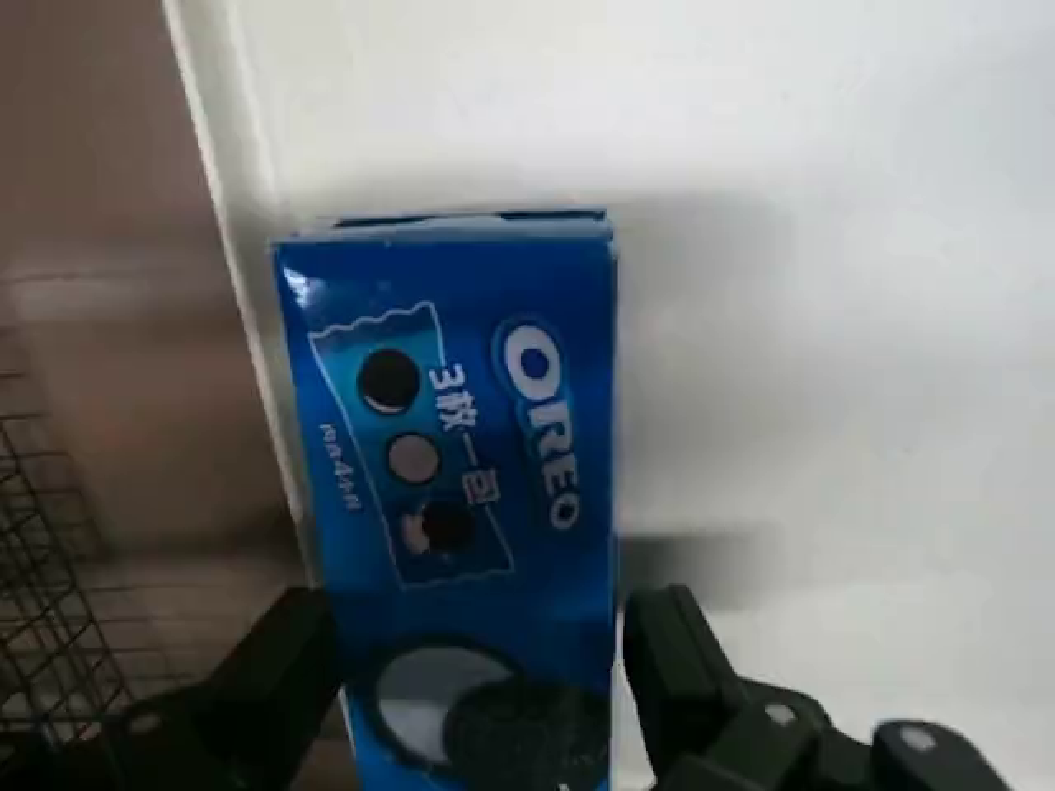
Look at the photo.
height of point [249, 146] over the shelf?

0.0 centimetres

